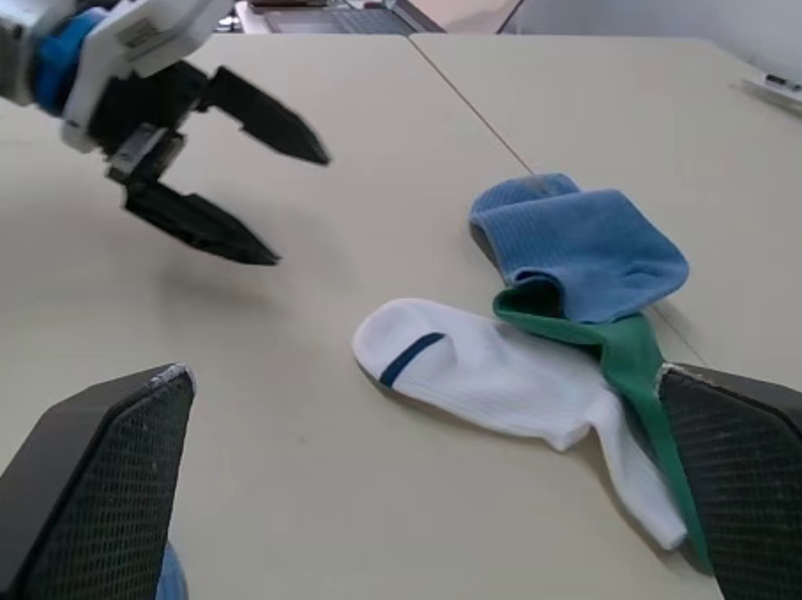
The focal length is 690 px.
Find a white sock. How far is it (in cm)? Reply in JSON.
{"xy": [507, 380], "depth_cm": 32.4}
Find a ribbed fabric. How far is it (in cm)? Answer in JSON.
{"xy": [587, 242], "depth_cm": 39.7}
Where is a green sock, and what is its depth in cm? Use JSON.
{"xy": [626, 345], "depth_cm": 32.6}
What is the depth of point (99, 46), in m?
0.298
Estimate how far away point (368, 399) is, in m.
0.316
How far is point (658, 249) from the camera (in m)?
0.389
